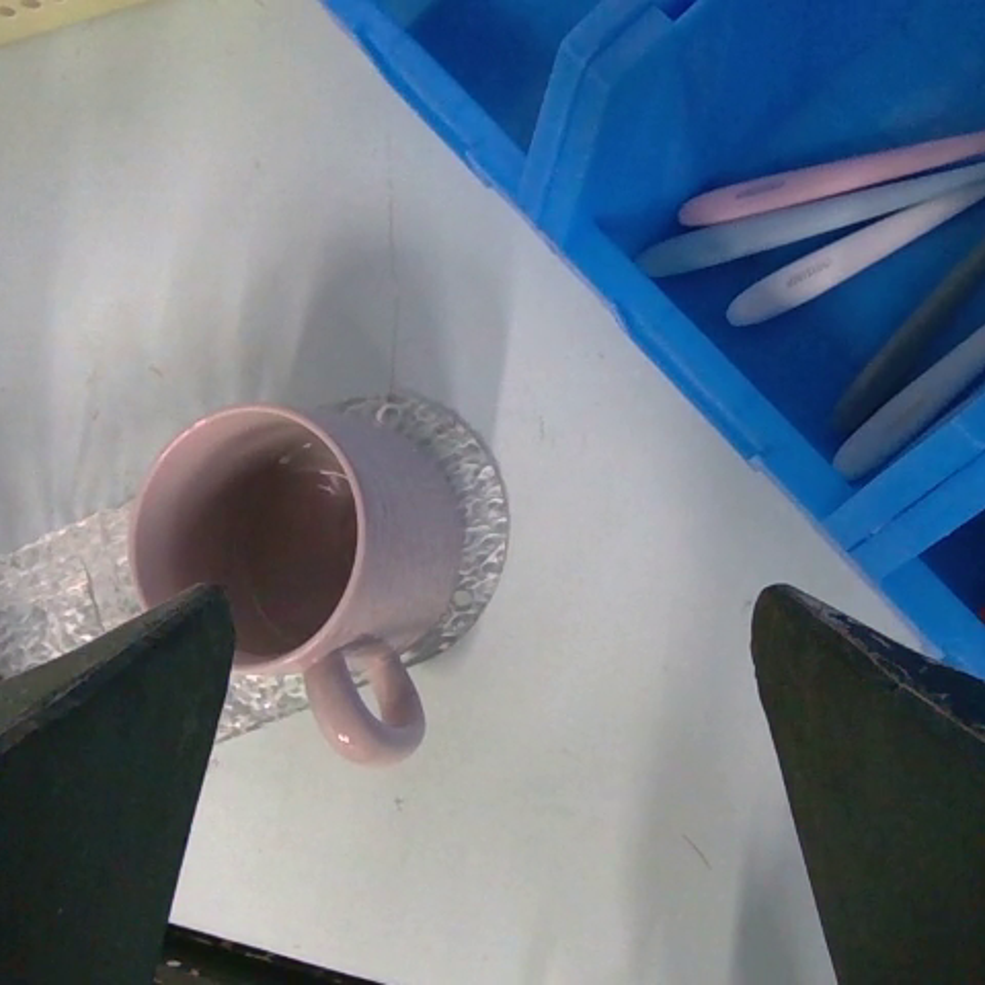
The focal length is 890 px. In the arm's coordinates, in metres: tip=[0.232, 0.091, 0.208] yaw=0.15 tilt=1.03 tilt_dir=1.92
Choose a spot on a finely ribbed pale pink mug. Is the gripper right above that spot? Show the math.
Finely ribbed pale pink mug: pixel (300, 507)
Spot straight below the gripper: (649, 596)
Gap right in the picture ≈ -0.145 m
Gap up in the picture ≈ 0.037 m
Picture right, in the arm's axes = (cos(yaw), sin(yaw)) = (cos(0.15), sin(0.15)) = (0.989, 0.149)
Picture up, in the arm's axes = (-sin(yaw), cos(yaw)) = (-0.149, 0.989)
Move = gap right × picture right + gap up × picture up = -0.145 × (0.989, 0.149) + 0.037 × (-0.149, 0.989) = (-0.149, 0.015) m
Goal = tip + move = (0.232, 0.091) + (-0.149, 0.015) = (0.083, 0.106) m
Length of the move = √((-0.149)² + 0.015²) = 0.150 m
Lined up (within 0.02 m)? 0.150 ≥ 0.02, so no
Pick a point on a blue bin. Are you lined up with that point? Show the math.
Blue bin: pixel (614, 103)
Spot straight below the gripper: (649, 596)
Gap right in the picture ≈ 0.006 m (measured parallel to the ground, though from here the point appears left of the landing spot)
Gap up in the picture ≈ 0.144 m
Picture right, in the arm's axes = (cos(yaw), sin(yaw)) = (cos(0.15), sin(0.15)) = (0.989, 0.149)
Picture up, in the arm's axes = (-sin(yaw), cos(yaw)) = (-0.149, 0.989)
Move = gap right × picture right + gap up × picture up = 0.006 × (0.989, 0.149) + 0.144 × (-0.149, 0.989) = (-0.016, 0.143) m
Goal = tip + move = (0.232, 0.091) + (-0.016, 0.143) = (0.216, 0.234) m
Length of the move = √((-0.016)² + 0.143²) = 0.144 m
Lined up (within 0.02 m)? 0.144 ≥ 0.02, so no
